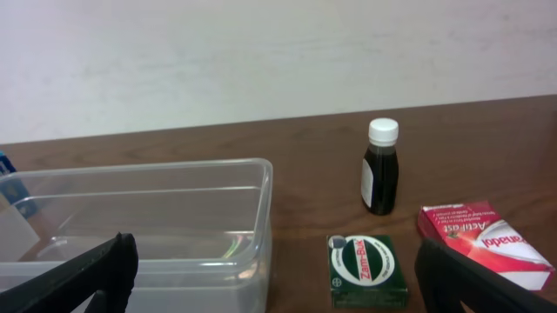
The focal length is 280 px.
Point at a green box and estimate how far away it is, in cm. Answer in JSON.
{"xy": [365, 267], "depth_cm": 25.2}
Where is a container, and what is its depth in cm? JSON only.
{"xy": [138, 216], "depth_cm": 33.9}
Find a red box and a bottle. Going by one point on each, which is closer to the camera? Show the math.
Red box: pixel (486, 243), depth ~ 24.8 cm
Bottle: pixel (380, 168), depth ~ 30.8 cm
Compare the depths: 24.8 < 30.8
Closer to the camera: red box
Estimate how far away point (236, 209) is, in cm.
33.5
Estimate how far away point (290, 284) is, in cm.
27.5
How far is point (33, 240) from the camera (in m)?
0.329
